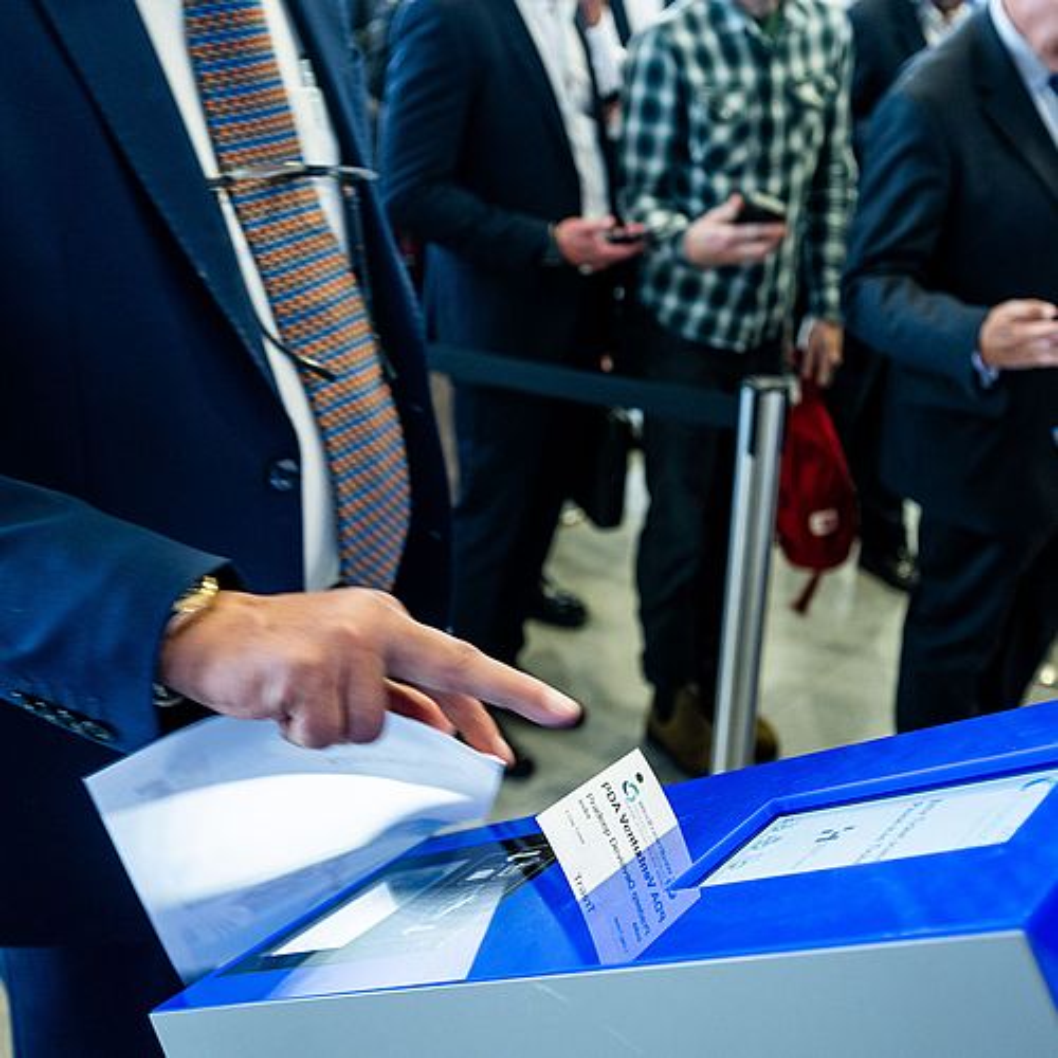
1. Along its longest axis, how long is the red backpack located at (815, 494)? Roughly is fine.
0.5 m
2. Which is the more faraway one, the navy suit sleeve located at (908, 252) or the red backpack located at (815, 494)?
the red backpack
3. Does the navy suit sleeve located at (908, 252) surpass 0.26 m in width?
no
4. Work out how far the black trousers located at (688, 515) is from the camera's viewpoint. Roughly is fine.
4.2 m
